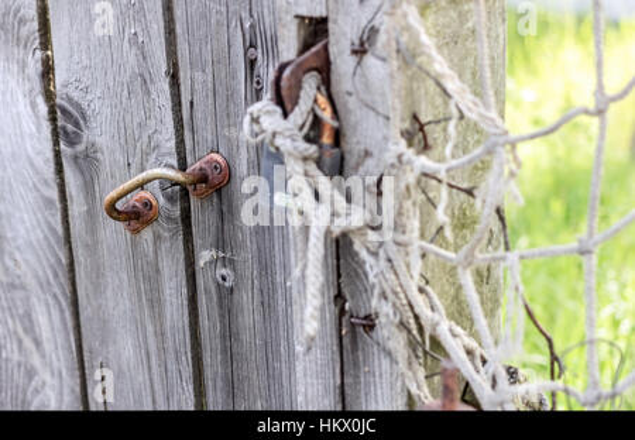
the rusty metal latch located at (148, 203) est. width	4 centimeters
